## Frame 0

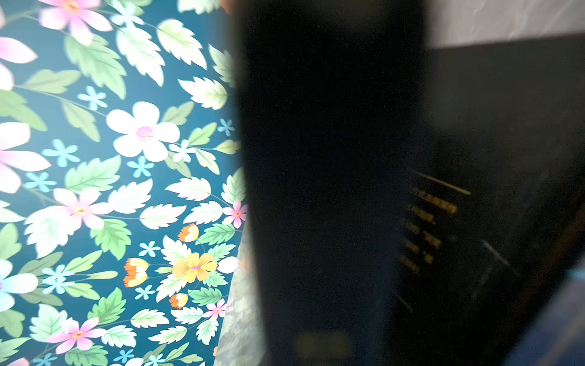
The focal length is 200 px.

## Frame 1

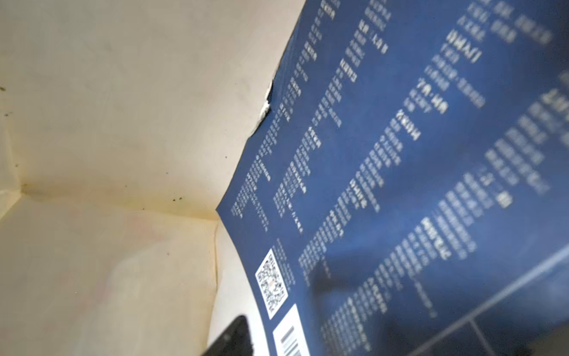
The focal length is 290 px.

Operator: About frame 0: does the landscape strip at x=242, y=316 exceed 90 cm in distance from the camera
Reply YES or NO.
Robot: NO.
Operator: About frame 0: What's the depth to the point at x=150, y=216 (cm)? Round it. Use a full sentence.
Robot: The range from the camera to the point at x=150, y=216 is 36 cm.
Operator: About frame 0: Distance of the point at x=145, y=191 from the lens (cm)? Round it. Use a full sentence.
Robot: The camera sees the point at x=145, y=191 at a depth of 34 cm.
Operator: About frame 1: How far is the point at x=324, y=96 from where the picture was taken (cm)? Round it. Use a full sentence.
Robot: The image puts the point at x=324, y=96 at a depth of 12 cm.
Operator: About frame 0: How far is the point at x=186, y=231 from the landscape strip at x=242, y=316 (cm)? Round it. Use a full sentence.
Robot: The actual distance between the point at x=186, y=231 and the landscape strip at x=242, y=316 is close to 18 cm.
